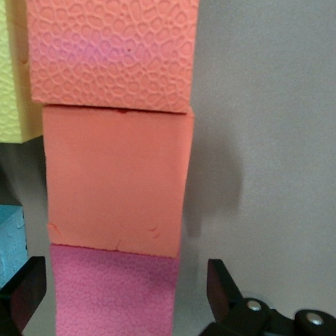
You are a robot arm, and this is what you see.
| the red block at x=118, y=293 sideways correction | 0.2 centimetres left |
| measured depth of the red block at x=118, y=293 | 12.7 centimetres |
